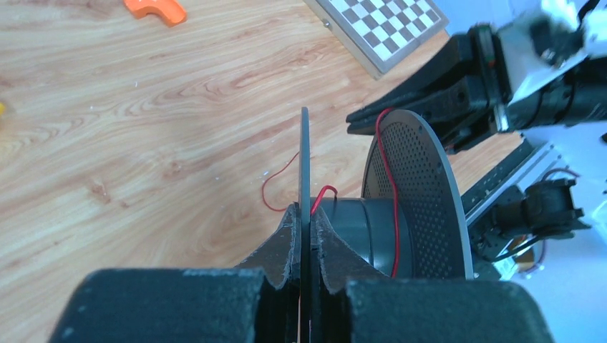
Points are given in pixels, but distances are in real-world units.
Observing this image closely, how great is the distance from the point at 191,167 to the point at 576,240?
0.781 m

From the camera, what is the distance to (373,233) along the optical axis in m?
0.166

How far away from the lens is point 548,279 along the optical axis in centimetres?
58.6

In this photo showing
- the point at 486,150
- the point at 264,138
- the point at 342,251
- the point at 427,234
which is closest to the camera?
the point at 342,251

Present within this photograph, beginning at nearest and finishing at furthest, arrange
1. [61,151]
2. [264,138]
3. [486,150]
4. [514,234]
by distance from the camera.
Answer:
[61,151]
[264,138]
[514,234]
[486,150]

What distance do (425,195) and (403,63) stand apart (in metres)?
0.566

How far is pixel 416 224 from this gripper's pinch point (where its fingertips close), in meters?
0.057

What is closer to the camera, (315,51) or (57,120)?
(57,120)

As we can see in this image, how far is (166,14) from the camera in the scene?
0.465 meters

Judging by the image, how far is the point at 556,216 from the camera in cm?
45.9

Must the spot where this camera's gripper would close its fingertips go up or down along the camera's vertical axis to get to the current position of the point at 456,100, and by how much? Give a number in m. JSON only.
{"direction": "up", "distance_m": 0.068}

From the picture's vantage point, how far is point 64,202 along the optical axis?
1.168 feet

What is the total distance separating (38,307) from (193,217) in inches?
6.94

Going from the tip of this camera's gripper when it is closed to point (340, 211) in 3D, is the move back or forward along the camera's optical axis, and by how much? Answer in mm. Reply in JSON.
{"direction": "forward", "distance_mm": 24}

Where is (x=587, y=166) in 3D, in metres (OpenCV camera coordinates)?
(0.643, -0.017, 0.707)

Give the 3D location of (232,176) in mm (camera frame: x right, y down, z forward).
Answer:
(-108, 2, 438)

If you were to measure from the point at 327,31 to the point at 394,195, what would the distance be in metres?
0.508

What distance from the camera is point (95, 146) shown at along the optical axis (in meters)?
0.386

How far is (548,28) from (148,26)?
50.4 centimetres

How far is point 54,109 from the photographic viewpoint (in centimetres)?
38.2

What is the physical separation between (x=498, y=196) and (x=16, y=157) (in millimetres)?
759

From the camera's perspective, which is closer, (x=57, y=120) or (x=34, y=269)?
(x=34, y=269)

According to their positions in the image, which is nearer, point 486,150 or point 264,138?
point 264,138

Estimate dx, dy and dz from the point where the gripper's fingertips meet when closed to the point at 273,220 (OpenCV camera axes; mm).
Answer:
(-48, 48, 290)

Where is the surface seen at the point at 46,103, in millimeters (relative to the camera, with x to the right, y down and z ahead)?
(-328, -89, 382)

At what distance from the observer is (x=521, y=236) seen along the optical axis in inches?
23.27

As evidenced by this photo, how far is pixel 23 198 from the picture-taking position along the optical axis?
0.343 metres
